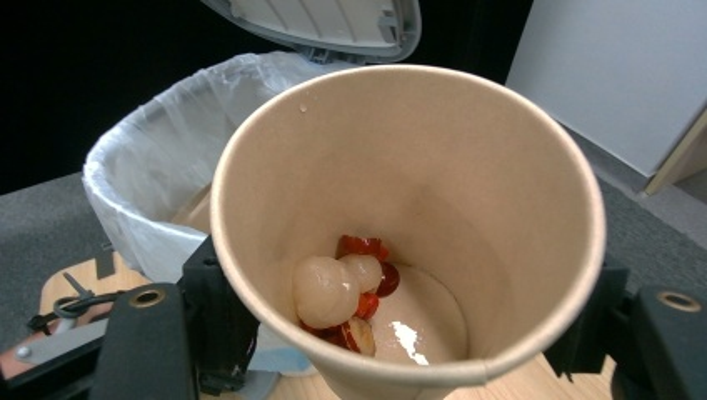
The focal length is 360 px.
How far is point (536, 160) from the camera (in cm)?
8.3
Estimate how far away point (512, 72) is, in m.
1.673
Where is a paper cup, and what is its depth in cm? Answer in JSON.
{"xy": [467, 167], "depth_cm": 10.8}
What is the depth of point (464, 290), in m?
0.140
